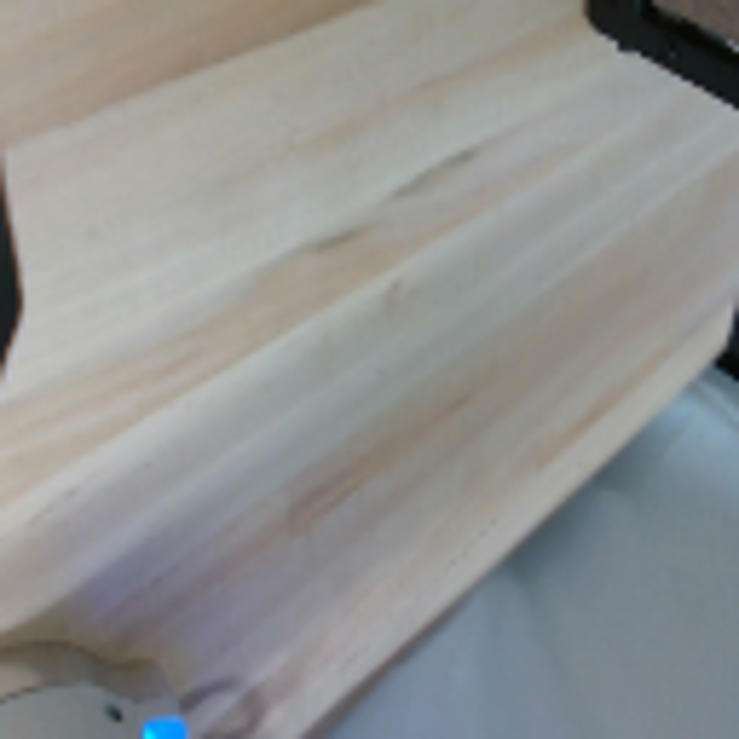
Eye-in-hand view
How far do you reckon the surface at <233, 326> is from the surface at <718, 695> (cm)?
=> 46.2 centimeters
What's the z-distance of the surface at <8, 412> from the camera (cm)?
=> 27.3 centimeters
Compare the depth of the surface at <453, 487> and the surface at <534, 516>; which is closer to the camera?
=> the surface at <453, 487>
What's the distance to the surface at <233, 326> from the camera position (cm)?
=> 32.6 centimeters
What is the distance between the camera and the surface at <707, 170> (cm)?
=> 56.8 centimeters
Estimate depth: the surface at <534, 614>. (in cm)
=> 59.1 centimeters
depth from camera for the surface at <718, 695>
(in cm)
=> 56.5 centimeters
